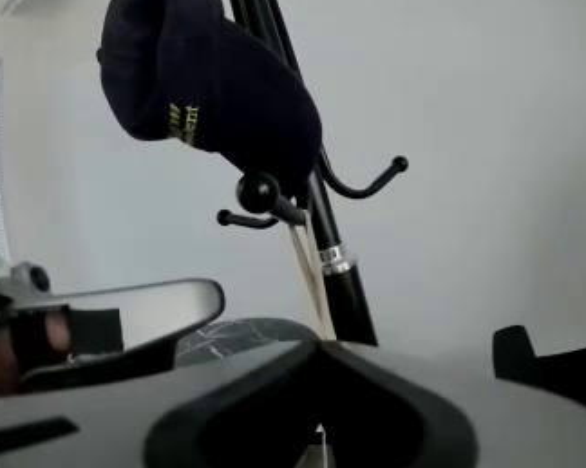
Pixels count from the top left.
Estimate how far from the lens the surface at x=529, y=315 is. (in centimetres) 76.9
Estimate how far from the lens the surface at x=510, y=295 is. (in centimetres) 77.4
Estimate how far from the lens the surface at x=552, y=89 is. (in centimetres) 61.7
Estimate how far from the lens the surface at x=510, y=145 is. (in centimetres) 69.4
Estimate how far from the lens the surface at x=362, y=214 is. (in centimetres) 84.7
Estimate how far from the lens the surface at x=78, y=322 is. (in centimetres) 10.1
